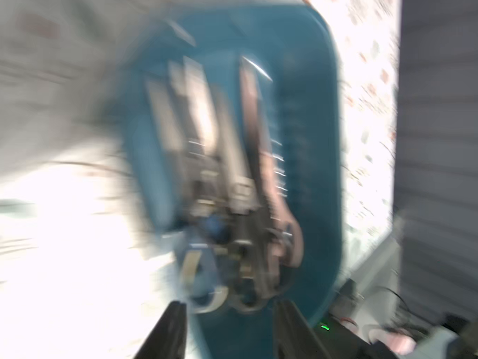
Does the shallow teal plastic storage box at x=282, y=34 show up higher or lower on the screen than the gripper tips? higher
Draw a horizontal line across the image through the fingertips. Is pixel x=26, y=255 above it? yes
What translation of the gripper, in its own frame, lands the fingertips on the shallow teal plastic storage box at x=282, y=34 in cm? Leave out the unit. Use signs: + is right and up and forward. 4.1, 9.9, 13.9
